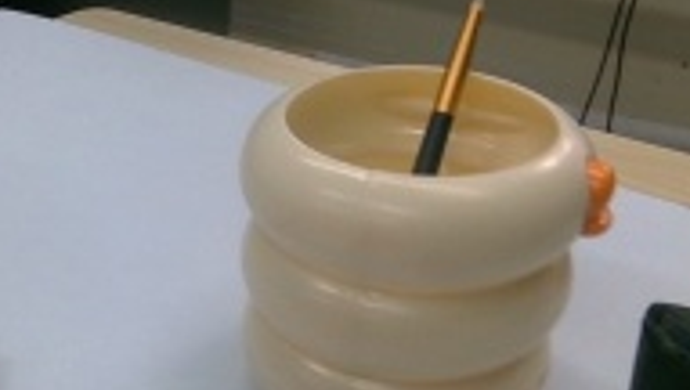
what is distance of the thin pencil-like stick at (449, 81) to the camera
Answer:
0.267 meters.
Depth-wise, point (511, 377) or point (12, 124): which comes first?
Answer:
Point (511, 377).
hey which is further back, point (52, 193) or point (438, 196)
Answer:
Point (52, 193).
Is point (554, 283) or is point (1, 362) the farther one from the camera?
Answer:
Point (1, 362).
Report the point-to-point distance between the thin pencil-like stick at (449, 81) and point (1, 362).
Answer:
0.187 meters.
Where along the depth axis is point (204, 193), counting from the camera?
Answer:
0.393 meters.
